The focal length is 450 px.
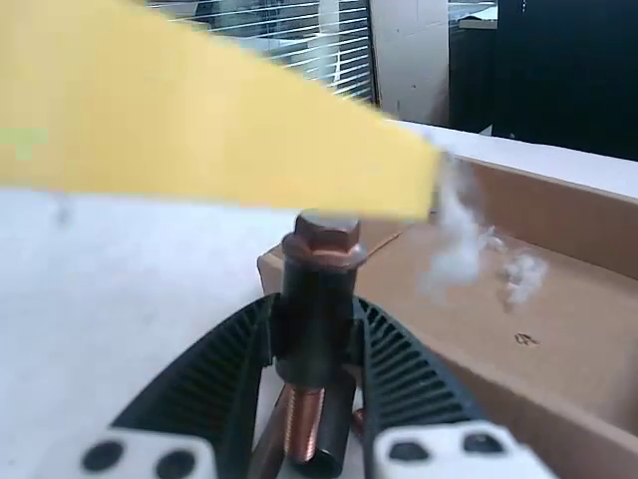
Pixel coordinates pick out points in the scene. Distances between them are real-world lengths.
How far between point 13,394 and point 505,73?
599 mm

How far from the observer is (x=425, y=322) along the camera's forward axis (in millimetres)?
205

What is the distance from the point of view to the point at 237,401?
8.6 cm

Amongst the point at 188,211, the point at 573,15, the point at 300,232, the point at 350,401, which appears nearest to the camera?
the point at 300,232

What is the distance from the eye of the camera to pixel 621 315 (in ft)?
0.67

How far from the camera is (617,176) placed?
34.1cm

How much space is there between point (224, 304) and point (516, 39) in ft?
1.67

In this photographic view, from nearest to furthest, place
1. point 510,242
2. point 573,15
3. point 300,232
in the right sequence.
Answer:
point 300,232 < point 510,242 < point 573,15

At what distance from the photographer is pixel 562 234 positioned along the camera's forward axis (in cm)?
24.0

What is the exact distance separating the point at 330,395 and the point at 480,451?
9.0 cm

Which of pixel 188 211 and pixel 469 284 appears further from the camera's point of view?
pixel 188 211

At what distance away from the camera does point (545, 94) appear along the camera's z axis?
1.815ft

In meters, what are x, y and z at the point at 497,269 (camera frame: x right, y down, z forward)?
(0.088, 0.016, 0.235)

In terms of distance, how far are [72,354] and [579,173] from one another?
0.36 m

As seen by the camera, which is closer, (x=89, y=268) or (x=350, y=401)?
(x=350, y=401)

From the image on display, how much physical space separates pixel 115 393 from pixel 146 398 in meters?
0.11

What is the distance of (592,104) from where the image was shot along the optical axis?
0.52 meters

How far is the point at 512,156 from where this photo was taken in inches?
15.31

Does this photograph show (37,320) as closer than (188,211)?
Yes

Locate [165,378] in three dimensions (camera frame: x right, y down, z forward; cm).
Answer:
(-3.3, 2.8, 9.2)

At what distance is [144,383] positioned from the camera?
0.18m

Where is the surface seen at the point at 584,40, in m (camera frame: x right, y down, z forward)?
(0.284, -0.221, 0.500)

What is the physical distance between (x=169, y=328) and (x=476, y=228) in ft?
0.59
